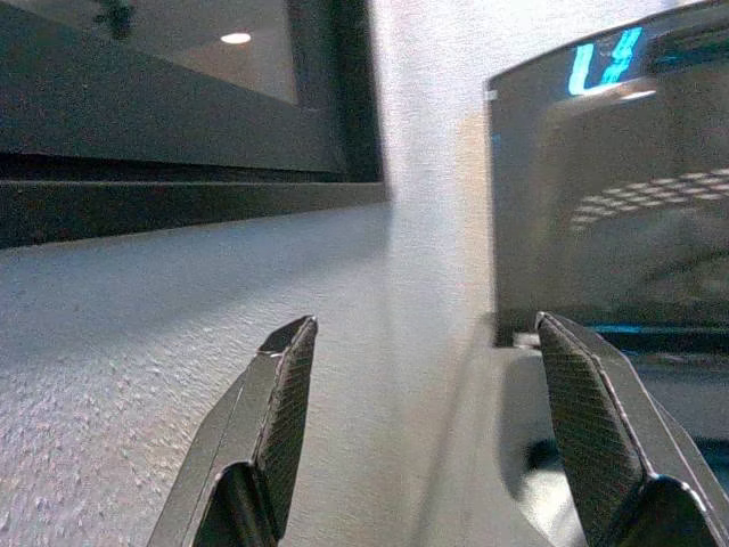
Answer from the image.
> The point at x=666, y=86 is less than 0.3 m from camera, true?
no
> Using depth, how far is the point at x=677, y=19 from the point at x=666, y=86?
0.056 m
> I want to know how far the point at x=260, y=408 is from the camera.
0.078 m
> Would you say the point at x=678, y=79 is behind the point at x=209, y=505, depth-wise, from the camera's view?
yes
> Depth reading at the point at x=108, y=67?
0.238 m
